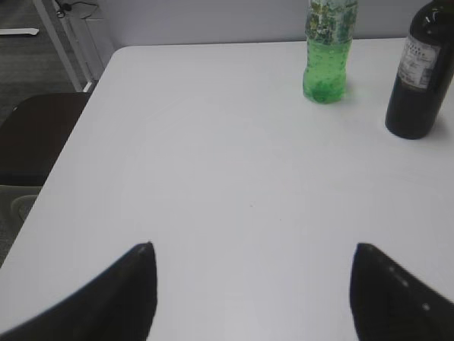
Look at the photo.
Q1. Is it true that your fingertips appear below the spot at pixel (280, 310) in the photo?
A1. no

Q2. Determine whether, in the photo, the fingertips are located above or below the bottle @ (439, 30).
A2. below

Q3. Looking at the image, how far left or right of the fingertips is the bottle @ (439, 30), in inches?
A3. right by 7.6

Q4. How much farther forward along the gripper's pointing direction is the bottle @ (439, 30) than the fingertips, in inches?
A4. 12.0

